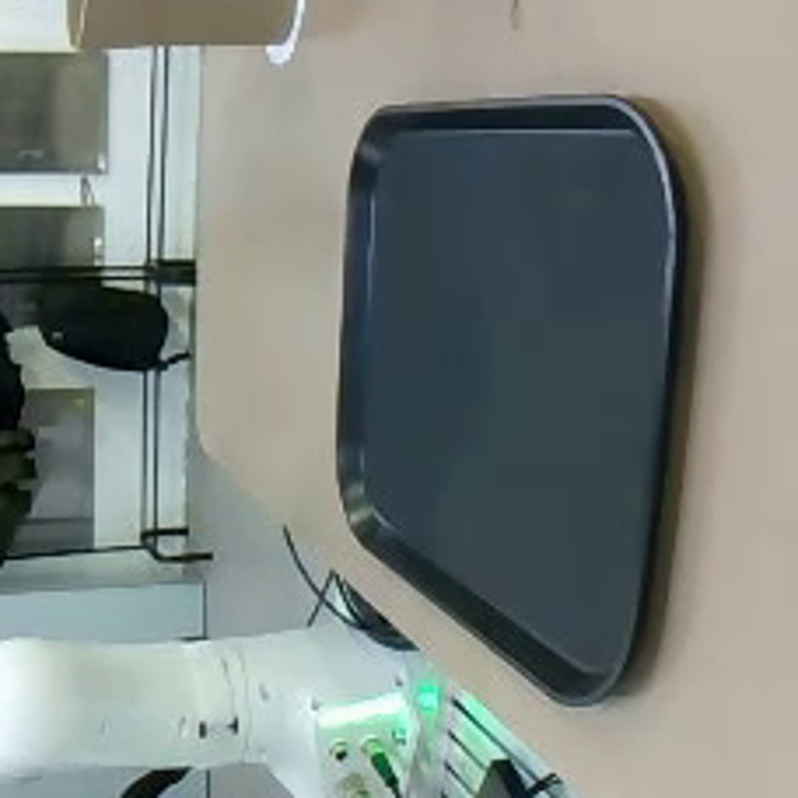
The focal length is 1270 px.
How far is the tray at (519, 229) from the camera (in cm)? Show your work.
True size ≈ 26.4 cm
Edge pixels: (496, 649), (523, 104)
Apparent size = sqrt((523 - 496)^2 + (649 - 104)^2) = 546 px
Distance from the camera = focal length * true size / apparent size = 1270 * 26.4 / 546 = 61.4 cm
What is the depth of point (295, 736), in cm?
105.2
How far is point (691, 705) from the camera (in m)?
0.48
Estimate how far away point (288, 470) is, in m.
0.95
